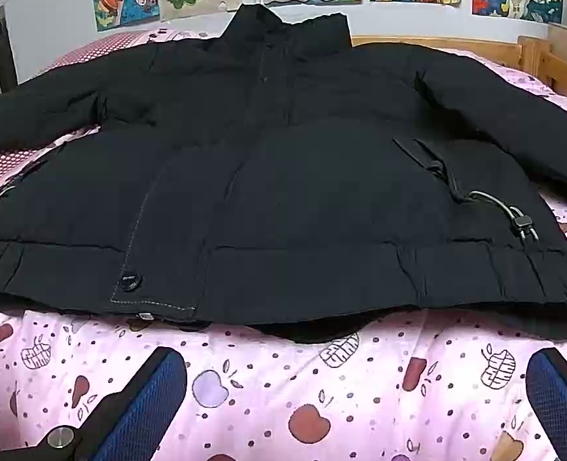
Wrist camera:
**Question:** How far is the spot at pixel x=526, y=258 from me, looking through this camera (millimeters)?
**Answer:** 181 millimeters

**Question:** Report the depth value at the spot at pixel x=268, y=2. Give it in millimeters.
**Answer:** 985 millimeters

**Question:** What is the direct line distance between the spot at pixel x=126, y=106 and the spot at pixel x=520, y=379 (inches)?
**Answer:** 23.0 inches

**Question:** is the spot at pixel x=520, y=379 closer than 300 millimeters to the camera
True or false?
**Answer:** true

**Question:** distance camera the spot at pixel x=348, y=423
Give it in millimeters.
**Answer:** 168 millimeters

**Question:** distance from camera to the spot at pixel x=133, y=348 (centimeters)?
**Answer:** 22.2 centimeters

